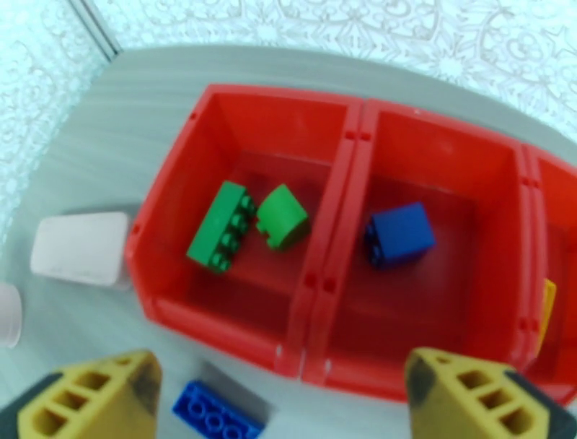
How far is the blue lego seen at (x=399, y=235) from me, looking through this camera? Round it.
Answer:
Around 19 centimeters
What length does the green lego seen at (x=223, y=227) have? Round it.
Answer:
Around 6 centimeters
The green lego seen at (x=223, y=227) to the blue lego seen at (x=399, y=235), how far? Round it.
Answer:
Around 12 centimeters
